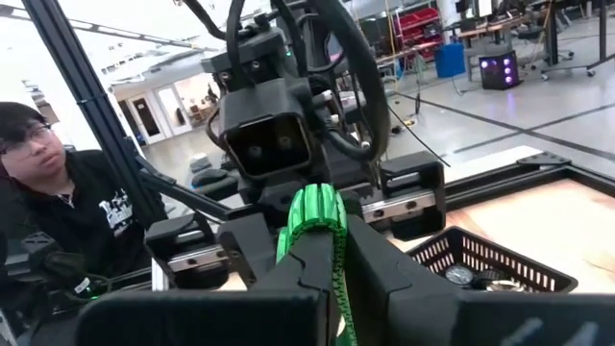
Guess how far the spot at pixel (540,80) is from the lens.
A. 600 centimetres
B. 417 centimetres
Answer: B. 417 centimetres
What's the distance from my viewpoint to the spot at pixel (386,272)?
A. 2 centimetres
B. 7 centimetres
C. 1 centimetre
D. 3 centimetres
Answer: B. 7 centimetres
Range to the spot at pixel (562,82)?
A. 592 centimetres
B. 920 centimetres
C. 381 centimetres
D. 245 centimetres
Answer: C. 381 centimetres
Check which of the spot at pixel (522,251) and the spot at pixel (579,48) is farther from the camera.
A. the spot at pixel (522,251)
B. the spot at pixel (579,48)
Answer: B. the spot at pixel (579,48)
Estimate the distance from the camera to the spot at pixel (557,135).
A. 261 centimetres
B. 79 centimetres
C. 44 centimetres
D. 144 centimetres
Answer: A. 261 centimetres
